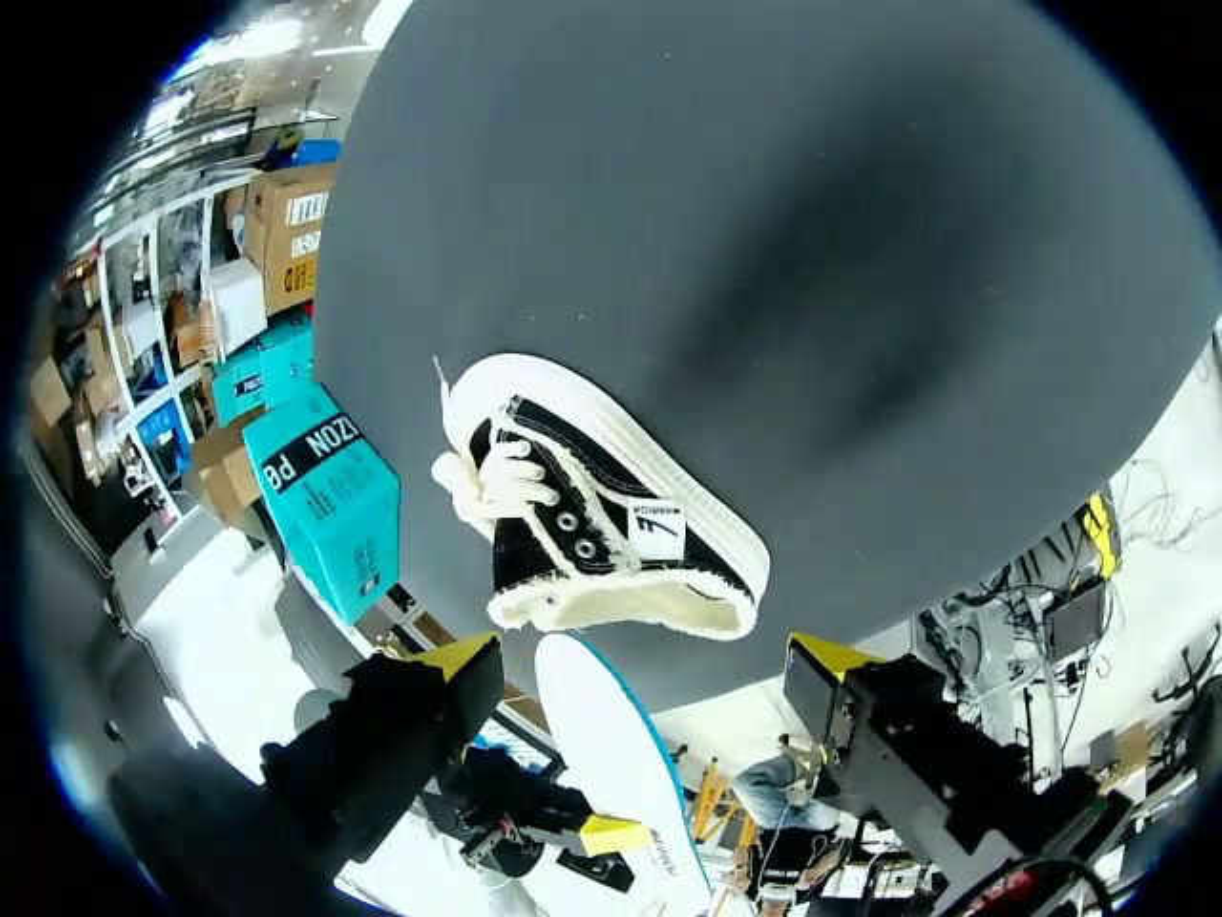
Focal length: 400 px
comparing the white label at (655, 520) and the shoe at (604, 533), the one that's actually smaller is the white label.
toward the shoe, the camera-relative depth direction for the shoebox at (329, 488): closer
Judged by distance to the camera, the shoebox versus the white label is farther.
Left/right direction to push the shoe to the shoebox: left.
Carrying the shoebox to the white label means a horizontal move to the right in the frame.
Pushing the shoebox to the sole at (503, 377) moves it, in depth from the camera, closer
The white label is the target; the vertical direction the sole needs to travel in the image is down.
